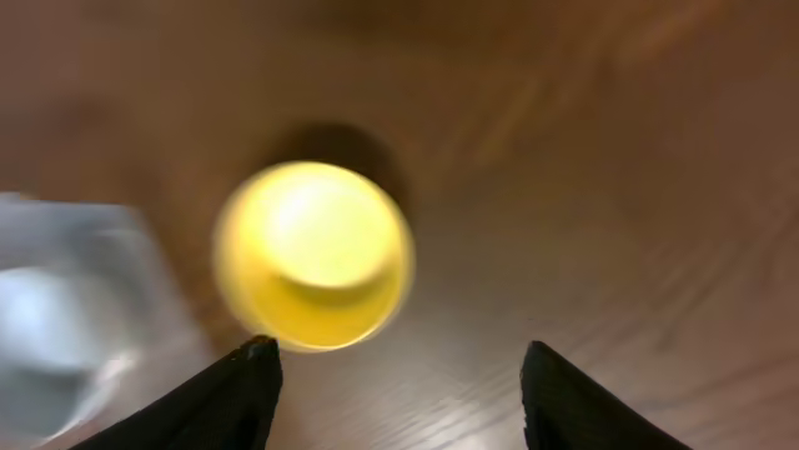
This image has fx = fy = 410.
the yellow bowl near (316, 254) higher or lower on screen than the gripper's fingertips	higher
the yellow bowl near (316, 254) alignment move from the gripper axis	0.058 m left; 0.069 m down
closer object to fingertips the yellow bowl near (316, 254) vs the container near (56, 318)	the yellow bowl
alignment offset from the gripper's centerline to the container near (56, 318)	0.264 m left; 0.125 m down
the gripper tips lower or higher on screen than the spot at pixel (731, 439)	higher
